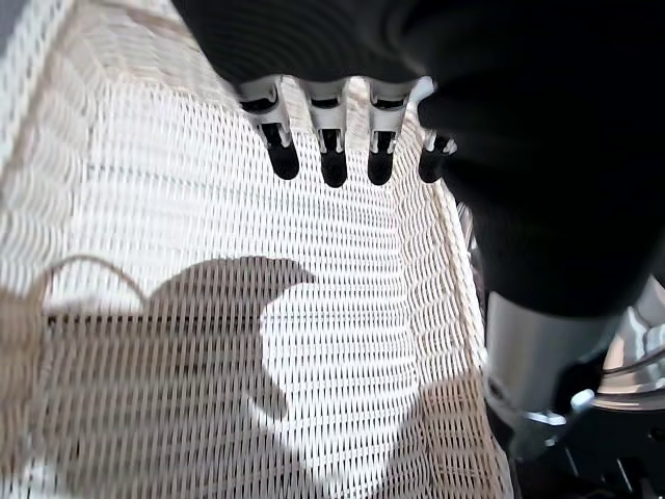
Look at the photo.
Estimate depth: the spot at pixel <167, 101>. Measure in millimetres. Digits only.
240
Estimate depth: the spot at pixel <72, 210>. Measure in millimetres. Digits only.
189
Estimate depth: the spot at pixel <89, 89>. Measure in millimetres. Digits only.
205
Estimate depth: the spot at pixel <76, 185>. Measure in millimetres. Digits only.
191
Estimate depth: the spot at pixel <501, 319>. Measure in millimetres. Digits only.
69
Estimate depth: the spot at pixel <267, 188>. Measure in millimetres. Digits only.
263
